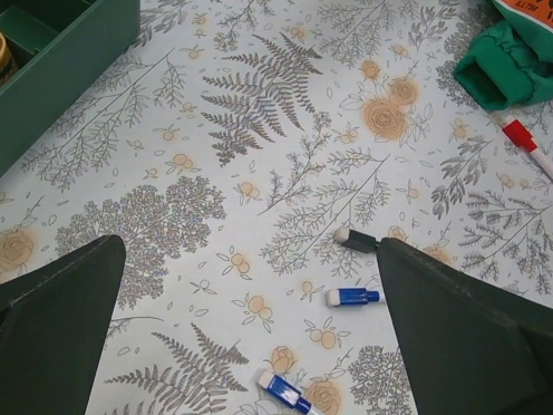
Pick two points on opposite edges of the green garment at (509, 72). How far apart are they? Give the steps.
Physical size ≈ 9.6 cm
Edges: (469, 49), (551, 97)
Apparent size = √((551 − 469)² + (97 − 49)²) = 95 px
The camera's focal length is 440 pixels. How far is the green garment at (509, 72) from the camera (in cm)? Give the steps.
Depth = focal length × physical size ÷ apparent size = 440 × 9.6 ÷ 95 = 44.5 cm
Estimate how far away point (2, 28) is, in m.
0.377
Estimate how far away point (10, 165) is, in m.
0.337
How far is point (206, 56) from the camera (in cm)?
40.6
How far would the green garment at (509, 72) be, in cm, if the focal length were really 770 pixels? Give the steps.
Depth = focal length × physical size ÷ apparent size = 770 × 9.6 ÷ 95 = 77.8 cm
